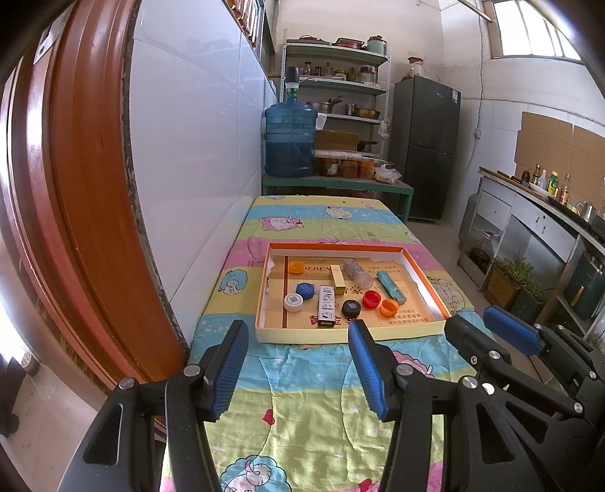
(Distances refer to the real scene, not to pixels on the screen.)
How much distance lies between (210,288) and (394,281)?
34.7 centimetres

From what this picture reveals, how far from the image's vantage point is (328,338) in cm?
30.0

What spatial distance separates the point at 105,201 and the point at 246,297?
0.28 metres

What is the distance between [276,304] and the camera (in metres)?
0.37

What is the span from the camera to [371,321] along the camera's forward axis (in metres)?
0.34

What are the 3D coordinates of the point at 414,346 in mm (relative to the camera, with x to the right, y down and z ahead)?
(172, 122, 301)

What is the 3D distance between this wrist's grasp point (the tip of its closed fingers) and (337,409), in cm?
17.0

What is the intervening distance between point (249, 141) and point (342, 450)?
0.83 metres

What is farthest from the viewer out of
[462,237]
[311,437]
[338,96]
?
[338,96]

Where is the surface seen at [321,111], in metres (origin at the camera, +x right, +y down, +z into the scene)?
(0.202, -1.422, 1.821)

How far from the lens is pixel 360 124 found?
2.05m

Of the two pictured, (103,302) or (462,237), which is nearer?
(103,302)

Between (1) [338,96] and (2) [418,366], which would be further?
(1) [338,96]

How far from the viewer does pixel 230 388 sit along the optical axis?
0.08 meters

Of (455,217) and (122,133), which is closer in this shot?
(122,133)

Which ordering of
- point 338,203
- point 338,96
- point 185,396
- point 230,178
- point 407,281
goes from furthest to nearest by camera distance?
point 338,96, point 338,203, point 230,178, point 407,281, point 185,396

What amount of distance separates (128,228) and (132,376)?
162mm

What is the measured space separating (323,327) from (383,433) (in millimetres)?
178

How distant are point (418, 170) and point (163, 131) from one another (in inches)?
88.74

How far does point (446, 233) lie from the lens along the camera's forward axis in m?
1.98

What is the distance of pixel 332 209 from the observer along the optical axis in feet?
2.47

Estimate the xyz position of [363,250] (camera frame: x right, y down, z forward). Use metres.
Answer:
(0.139, -0.029, 0.488)

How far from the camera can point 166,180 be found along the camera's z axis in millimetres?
230

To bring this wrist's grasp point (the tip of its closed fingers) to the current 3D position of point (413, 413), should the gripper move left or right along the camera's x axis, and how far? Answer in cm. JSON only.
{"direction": "right", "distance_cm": 3.5}

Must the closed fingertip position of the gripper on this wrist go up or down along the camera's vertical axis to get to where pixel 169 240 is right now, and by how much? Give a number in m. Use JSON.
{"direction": "up", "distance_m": 0.063}

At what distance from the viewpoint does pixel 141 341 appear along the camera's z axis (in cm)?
19.3

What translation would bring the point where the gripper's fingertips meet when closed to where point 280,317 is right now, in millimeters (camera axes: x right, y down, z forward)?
(-28, 46, 216)
